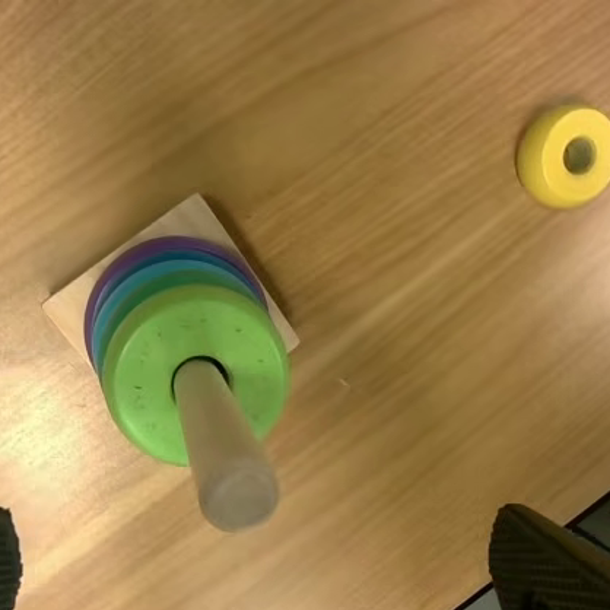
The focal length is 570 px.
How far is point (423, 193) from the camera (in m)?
0.28
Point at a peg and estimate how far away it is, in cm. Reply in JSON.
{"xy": [221, 445], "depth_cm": 10.2}
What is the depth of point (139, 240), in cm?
24.2
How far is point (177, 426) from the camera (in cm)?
16.0
